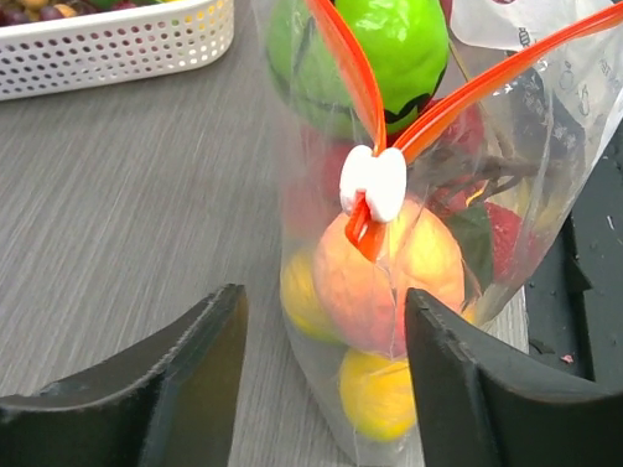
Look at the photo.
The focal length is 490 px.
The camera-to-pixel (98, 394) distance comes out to 7.3 cm.
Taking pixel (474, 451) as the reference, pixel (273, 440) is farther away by 22.2 cm.
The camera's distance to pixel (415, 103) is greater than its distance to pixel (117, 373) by 12.5 cm.
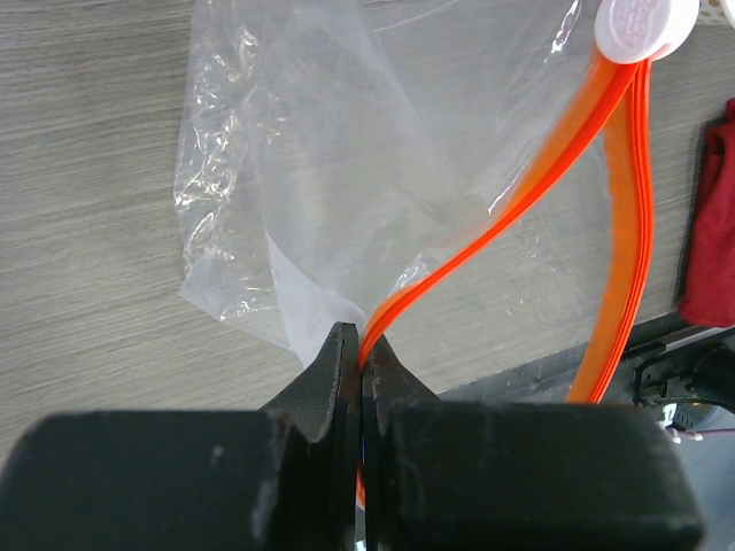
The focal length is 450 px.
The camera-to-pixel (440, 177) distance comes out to 34.7 cm.
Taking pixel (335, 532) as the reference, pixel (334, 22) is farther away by 21.7 cm.
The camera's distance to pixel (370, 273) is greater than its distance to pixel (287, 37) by 7.6 cm.
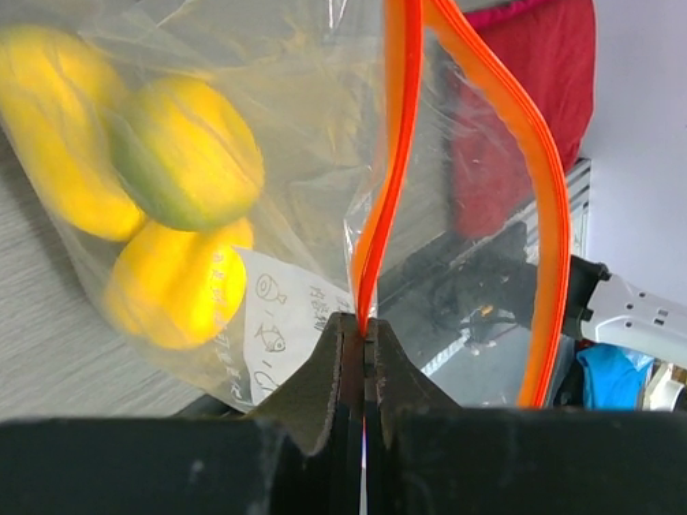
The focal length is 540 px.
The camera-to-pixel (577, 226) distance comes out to 84.1 cm.
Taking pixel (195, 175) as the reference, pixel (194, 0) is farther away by 9.7 cm.
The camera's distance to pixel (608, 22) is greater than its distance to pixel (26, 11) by 42.5 cm.
